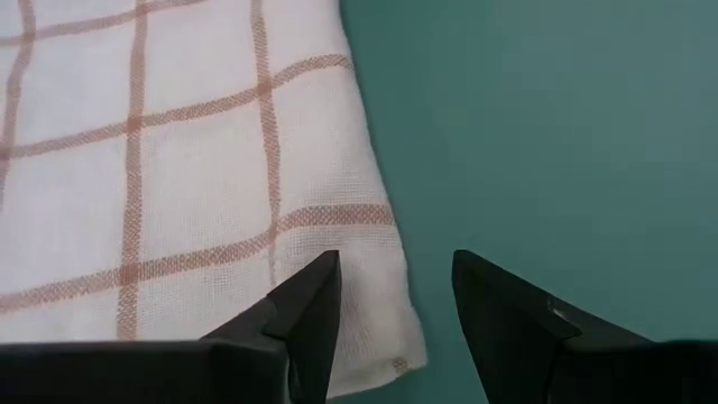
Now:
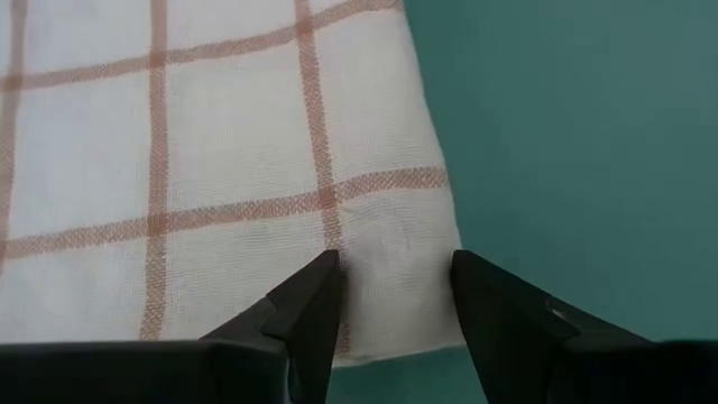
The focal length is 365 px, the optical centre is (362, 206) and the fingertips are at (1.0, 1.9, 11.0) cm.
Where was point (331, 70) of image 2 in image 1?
[287, 122]
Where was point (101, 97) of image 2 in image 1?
[80, 163]
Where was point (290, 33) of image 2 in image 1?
[252, 93]
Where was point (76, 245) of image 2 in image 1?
[51, 299]
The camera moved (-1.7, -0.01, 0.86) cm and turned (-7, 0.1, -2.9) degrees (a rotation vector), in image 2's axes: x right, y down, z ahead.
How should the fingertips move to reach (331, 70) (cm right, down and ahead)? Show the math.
Same point in image 1: (287, 122)
Lens distortion: small
Without the rotation = (287, 122) rotated by (7, -0.1, 2.9) degrees = (289, 69)
Parallax in x = 289 − 331 = -42 px
Pixels from centre = 289 − 362 = -73 px
Depth = (focal length × move right − pixels from centre × move ahead) / parallax = (365 × (-1.7) − (-73) × 0.86) / (-42) = (-620.5 − (-62.78)) / (-42) = -557.72 / (-42) = 13.3 cm
Right of the camera = (x − centre x) × depth / focal length = (331 − 362) × 13.3 / 365 = -1.1 cm
Down from the camera = (y − centre y) × depth / focal length = (70 − 206) × 13.3 / 365 = -5.0 cm
From the fingertips = (right, down, depth) − fingertips = (-1.1, -5.0, 13.3) − (1.0, 1.9, 11.0) = (-2.1, -6.9, 2.3) cm
If I closed now, would that point be between the fingertips? no
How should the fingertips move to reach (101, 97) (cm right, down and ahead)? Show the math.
Same point in image 1: (80, 163)
Lens distortion: small
Without the rotation = (80, 163) rotated by (7, -0.1, 2.9) degrees = (76, 102)
Parallax in x = 76 − 101 = -25 px
Pixels from centre = 76 − 362 = -286 px
Depth = (focal length × move right − pixels from centre × move ahead) / parallax = (365 × (-1.7) − (-286) × 0.86) / (-25) = (-620.5 − (-245.96)) / (-25) = -374.54 / (-25) = 15.0 cm
Right of the camera ≈ -10.9 cm
Down from the camera ≈ -4.6 cm
From the fingertips = (right, down, depth) − fingertips = (-10.9, -4.6, 15.0) − (1.0, 1.9, 11.0) = (-11.9, -6.5, 4.0) cm
If I closed now, would that point be between the fingertips? no
